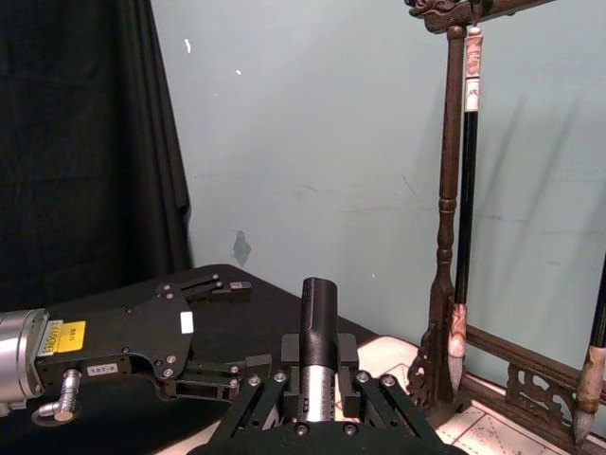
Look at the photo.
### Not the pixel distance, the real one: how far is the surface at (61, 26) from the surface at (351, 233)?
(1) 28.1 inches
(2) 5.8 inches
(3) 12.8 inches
(1) 28.1 inches

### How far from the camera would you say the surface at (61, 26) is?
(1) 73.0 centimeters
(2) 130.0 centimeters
(1) 73.0 centimeters

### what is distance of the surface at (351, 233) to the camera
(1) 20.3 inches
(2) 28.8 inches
(1) 20.3 inches

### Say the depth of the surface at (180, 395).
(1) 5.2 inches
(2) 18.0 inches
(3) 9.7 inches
(3) 9.7 inches

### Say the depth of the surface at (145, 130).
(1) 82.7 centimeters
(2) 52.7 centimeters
(1) 82.7 centimeters

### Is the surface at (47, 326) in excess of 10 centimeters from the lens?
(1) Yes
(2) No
(1) Yes

